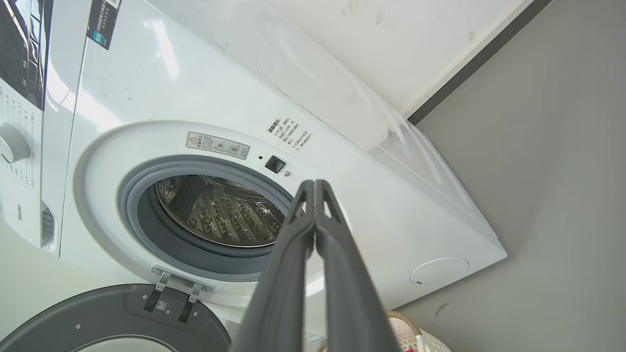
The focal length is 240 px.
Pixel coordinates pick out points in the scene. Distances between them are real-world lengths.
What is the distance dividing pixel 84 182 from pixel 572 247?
2.698 ft

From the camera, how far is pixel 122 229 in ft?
1.484

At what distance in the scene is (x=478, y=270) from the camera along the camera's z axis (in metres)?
0.500

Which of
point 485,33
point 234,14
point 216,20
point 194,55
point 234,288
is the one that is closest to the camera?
point 194,55

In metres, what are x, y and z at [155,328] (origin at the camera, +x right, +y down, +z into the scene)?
(-0.322, 0.322, 0.482)

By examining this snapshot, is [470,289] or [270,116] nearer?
[270,116]

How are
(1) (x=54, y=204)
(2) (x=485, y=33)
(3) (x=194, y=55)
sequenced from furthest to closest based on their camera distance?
(2) (x=485, y=33) > (1) (x=54, y=204) > (3) (x=194, y=55)

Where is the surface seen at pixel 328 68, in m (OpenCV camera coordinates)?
(0.038, -0.236, 0.544)

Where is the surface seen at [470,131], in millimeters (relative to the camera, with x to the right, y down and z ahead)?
(472, -124, 710)

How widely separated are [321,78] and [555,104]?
0.558m

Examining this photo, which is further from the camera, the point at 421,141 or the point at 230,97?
the point at 421,141

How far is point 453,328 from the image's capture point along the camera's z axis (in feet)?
1.574

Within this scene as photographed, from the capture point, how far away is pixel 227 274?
0.543 meters

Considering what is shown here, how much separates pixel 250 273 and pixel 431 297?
0.419 metres

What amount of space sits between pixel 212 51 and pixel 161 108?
0.320ft

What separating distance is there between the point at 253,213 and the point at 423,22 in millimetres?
828

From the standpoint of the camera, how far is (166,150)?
0.339 meters

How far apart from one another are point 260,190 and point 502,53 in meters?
0.880

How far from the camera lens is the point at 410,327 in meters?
0.411

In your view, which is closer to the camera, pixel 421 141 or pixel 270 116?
pixel 270 116

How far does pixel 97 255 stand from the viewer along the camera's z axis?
1.597ft

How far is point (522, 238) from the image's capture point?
1.521ft

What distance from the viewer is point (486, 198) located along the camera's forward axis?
1.876 feet
